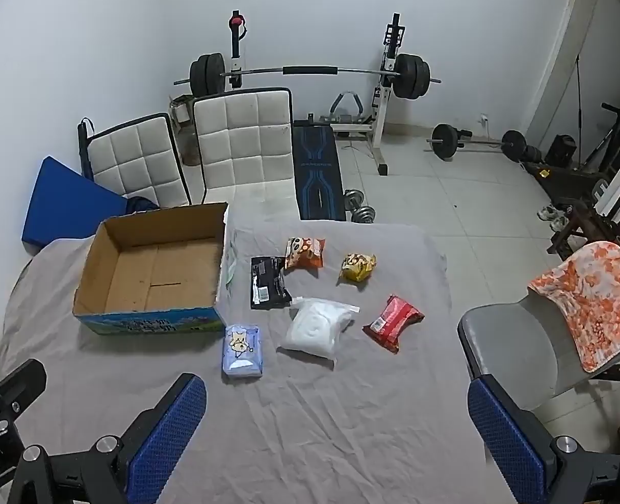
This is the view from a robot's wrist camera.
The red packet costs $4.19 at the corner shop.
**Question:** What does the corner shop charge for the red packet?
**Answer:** $4.19

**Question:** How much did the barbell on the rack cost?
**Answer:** Can't tell from the photo

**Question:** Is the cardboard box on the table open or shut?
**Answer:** Open at the top

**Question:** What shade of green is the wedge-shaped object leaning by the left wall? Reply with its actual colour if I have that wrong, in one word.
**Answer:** Blue

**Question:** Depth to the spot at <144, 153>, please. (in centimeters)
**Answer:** 112

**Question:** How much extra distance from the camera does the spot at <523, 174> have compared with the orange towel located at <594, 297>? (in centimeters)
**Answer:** 164

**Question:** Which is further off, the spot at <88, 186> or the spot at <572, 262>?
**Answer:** spot at <88, 186>

